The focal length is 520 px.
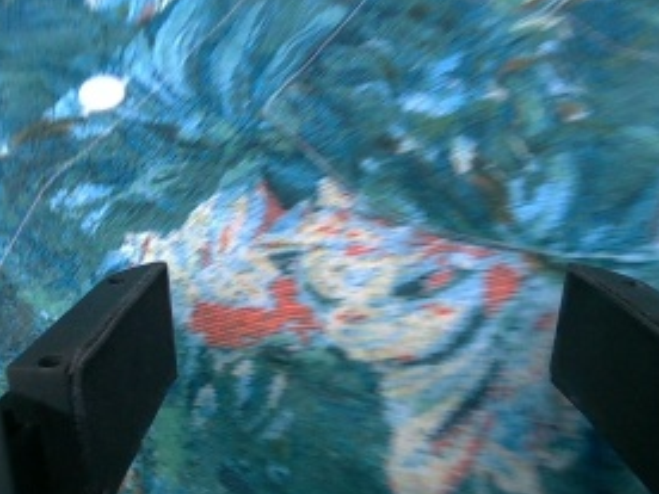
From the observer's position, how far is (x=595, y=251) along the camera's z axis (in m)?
0.128

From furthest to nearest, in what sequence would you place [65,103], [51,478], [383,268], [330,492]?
1. [65,103]
2. [383,268]
3. [330,492]
4. [51,478]

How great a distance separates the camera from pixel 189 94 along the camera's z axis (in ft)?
0.501

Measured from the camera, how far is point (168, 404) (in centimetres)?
11.5

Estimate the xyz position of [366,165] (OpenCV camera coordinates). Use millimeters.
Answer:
(10, -22, 141)

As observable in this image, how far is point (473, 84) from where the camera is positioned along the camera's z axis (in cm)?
15.1

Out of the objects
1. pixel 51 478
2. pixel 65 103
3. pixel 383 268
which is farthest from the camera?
pixel 65 103

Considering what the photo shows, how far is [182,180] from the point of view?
0.461 feet

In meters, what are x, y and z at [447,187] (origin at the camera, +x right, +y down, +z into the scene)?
(0.031, -0.016, 0.137)

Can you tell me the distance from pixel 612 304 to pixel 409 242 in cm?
5.8

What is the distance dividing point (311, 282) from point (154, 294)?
0.156ft

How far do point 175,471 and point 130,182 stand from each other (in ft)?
0.249

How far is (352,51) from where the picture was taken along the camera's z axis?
158 mm

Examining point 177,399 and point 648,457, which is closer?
point 648,457

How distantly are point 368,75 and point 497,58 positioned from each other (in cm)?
3.8

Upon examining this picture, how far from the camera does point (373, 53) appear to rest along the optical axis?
0.516 feet

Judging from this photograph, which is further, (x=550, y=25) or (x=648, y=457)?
(x=550, y=25)

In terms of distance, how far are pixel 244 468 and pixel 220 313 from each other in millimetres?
36

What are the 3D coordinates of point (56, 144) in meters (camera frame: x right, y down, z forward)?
(-0.079, -0.030, 0.147)

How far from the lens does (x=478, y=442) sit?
0.110 meters

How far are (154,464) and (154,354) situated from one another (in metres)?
0.039

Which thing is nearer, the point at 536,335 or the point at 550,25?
the point at 536,335

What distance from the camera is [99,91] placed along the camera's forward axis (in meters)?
0.155
